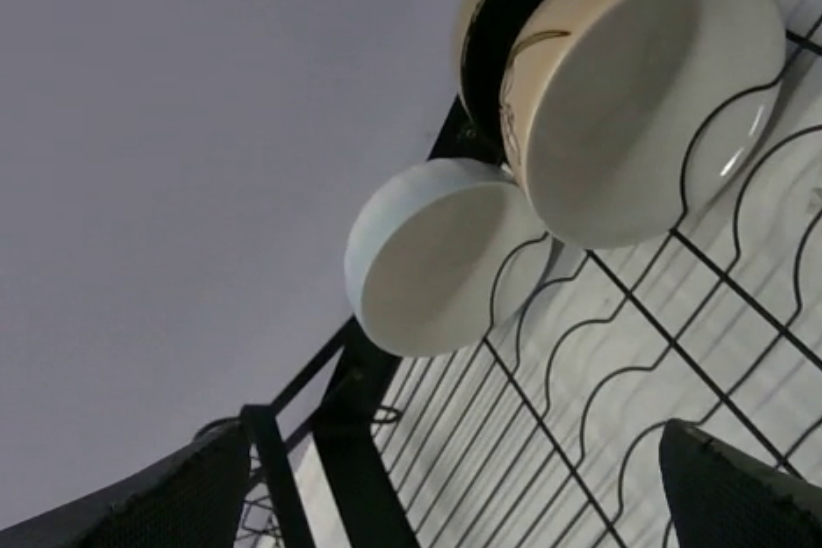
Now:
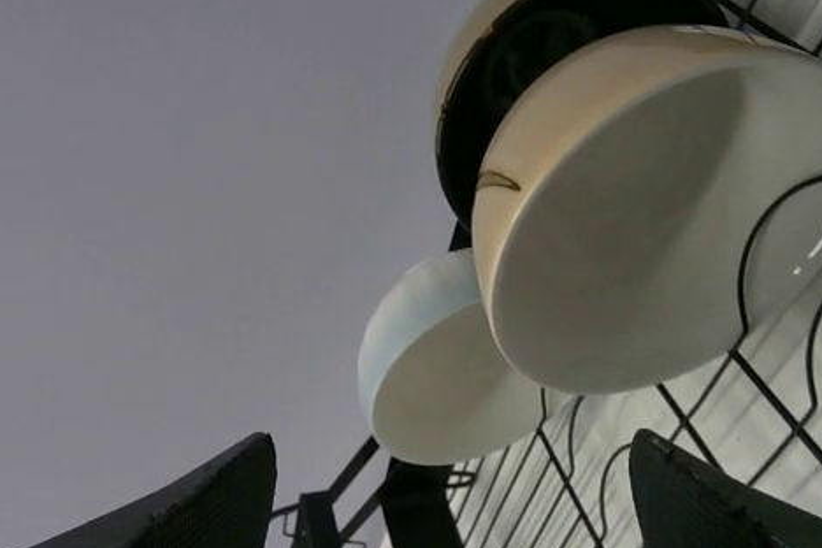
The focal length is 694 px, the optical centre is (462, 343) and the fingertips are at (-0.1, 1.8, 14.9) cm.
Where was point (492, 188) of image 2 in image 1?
[541, 41]
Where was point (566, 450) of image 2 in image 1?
[512, 348]
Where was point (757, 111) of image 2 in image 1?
[707, 34]
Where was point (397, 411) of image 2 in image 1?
[382, 292]
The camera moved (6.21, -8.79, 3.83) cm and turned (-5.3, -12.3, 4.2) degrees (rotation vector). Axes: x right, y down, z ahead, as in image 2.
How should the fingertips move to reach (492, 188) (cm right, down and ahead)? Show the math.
In image 1: (541, 41)
Lens distortion: small
With the camera's turn undone = (541, 41) rotated by (5.3, 12.3, -4.2) degrees = (678, -67)
Shift in y = -67 - 188 = -255 px
Pixels from centre = -67 - 343 = -410 px
Depth = (focal length * move down - pixels from centre * move ahead) / shift = (694 * (-8.79) - (-410) * 3.83) / (-255) = (-6100.26 - (-1570.3)) / (-255) = -4529.96 / (-255) = 17.8 cm
Right of the camera = (x - centre x) * depth / focal length = (492 - 462) * 17.8 / 694 = 0.8 cm
Down from the camera = (y - centre y) * depth / focal length = (188 - 343) * 17.8 / 694 = -4.0 cm
Offset = (right, down, depth) - fingertips = (0.8, -4.0, 17.8) - (-0.1, 1.8, 14.9) = (0.9, -5.8, 2.9) cm
Between the fingers? no
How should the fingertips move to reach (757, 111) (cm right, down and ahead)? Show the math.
In image 1: (707, 34)
Lens distortion: small
With the camera's turn undone = (707, 34) rotated by (5.3, 12.3, -4.2) degrees = (879, -112)
Shift in y = -112 - 111 = -223 px
Pixels from centre = -112 - 343 = -455 px
Depth = (focal length * move down - pixels from centre * move ahead) / shift = (694 * (-8.79) - (-455) * 3.83) / (-223) = (-6100.26 - (-1742.65)) / (-223) = -4357.61 / (-223) = 19.5 cm
Right of the camera ~ 8.5 cm
Down from the camera ~ -6.6 cm
Offset = (right, down, depth) - fingertips = (8.5, -6.6, 19.5) - (-0.1, 1.8, 14.9) = (8.6, -8.4, 4.6) cm
Between the fingers? no
